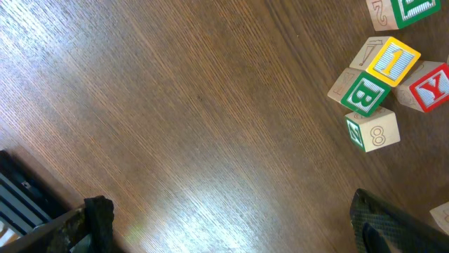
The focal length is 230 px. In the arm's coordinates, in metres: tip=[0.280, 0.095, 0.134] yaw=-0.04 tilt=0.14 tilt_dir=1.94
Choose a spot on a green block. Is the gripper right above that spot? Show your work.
Green block: pixel (367, 93)
Going straight down, the gripper lands at: (232, 114)
Error right in the picture ~ 0.113 m
Error up in the picture ~ 0.030 m
Picture right, in the arm's axes = (cos(yaw), sin(yaw)) = (cos(-0.04), sin(-0.04)) = (0.999, -0.040)
Picture up, in the arm's axes = (-sin(yaw), cos(yaw)) = (0.040, 0.999)
Move = error right * picture right + error up * picture up = 0.113 * (0.999, -0.040) + 0.030 * (0.040, 0.999) = (0.114, 0.025) m
New position = tip + move = (0.280, 0.095) + (0.114, 0.025) = (0.394, 0.120) m
Distance to move = sqrt(0.114**2 + 0.025**2) = 0.117 m
Lined up (within 0.02 m)? 0.117 >= 0.02, so no
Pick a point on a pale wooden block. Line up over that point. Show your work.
Pale wooden block: pixel (373, 130)
Going straight down, the gripper lands at: (232, 114)
Error right in the picture ~ 0.124 m
Error up in the picture ~ -0.002 m
Picture right, in the arm's axes = (cos(yaw), sin(yaw)) = (cos(-0.04), sin(-0.04)) = (0.999, -0.040)
Picture up, in the arm's axes = (-sin(yaw), cos(yaw)) = (0.040, 0.999)
Move = error right * picture right + error up * picture up = 0.124 * (0.999, -0.040) + (-0.002) * (0.040, 0.999) = (0.124, -0.007) m
New position = tip + move = (0.280, 0.095) + (0.124, -0.007) = (0.404, 0.088) m
Distance to move = sqrt(0.124**2 + (-0.007)**2) = 0.124 m
Already lined up (within 0.02 m)? 0.124 >= 0.02, so no
